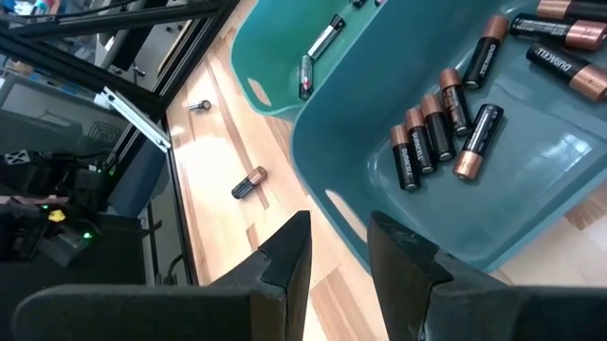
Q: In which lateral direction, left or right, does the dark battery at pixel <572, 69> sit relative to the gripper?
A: Easy: right.
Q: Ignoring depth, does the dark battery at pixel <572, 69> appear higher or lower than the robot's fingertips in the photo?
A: In the photo, the dark battery at pixel <572, 69> appears higher than the robot's fingertips.
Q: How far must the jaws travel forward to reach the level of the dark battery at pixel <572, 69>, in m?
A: 0.083 meters in the pointing direction.
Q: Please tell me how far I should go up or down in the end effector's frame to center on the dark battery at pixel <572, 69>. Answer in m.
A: The gripper should go 0.050 meters up.
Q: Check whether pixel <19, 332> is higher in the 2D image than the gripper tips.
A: No.
